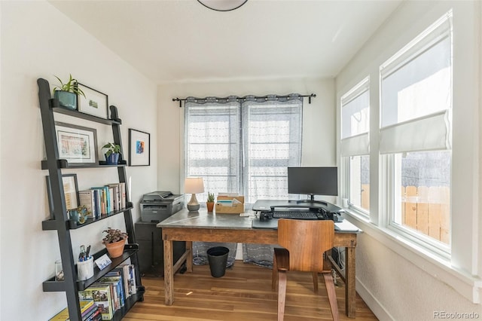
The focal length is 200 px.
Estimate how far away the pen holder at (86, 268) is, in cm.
150.7
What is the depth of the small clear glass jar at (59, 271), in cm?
147.9
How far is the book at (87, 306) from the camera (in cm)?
160.3
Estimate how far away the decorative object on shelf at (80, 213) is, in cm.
150.3
